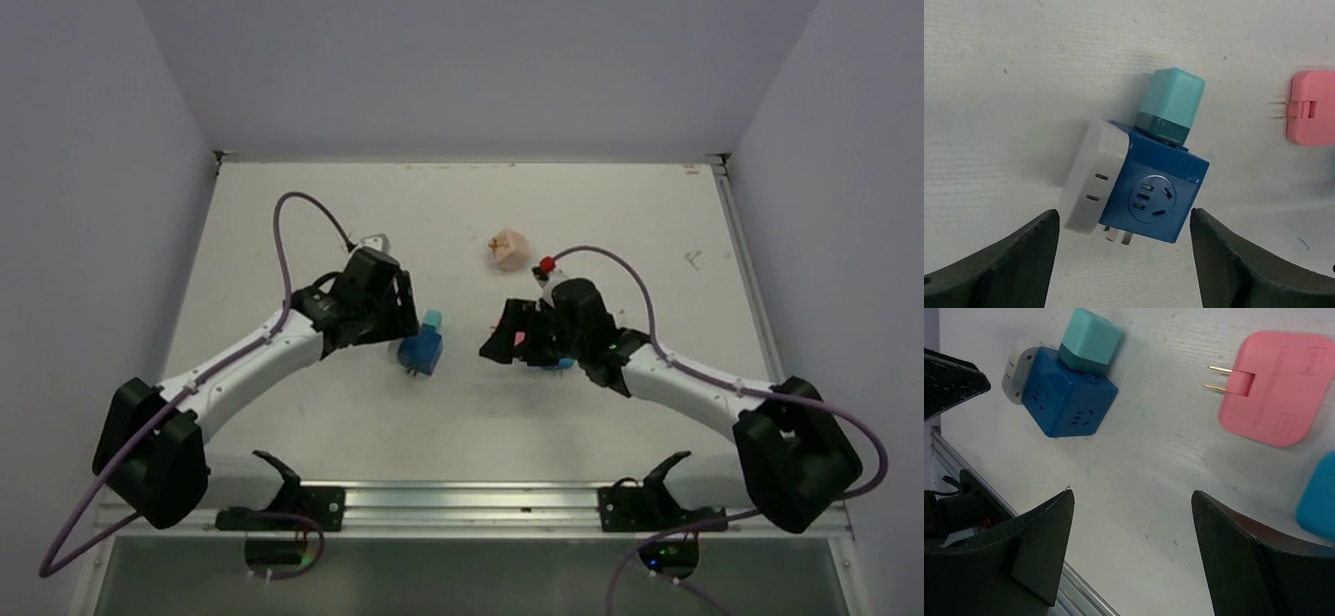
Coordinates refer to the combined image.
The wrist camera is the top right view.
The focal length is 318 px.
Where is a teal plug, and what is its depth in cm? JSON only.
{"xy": [1172, 103], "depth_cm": 19.4}
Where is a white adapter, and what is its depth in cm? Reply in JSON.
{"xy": [1091, 176], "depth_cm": 16.8}
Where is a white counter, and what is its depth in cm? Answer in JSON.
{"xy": [975, 60], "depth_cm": 20.0}
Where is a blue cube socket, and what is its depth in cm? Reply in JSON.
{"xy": [1158, 186], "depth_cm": 19.3}
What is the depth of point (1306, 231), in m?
0.321
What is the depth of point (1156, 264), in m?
0.277
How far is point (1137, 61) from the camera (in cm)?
23.1
